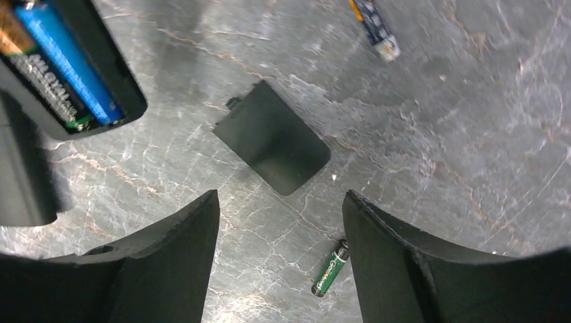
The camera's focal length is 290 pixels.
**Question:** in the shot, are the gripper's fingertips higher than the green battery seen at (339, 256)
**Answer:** yes

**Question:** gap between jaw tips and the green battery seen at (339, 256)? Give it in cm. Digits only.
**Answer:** 6.2

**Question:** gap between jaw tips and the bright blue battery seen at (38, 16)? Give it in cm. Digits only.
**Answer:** 11.2

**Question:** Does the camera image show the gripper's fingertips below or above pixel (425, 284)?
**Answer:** above

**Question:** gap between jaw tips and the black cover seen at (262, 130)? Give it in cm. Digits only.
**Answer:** 3.6

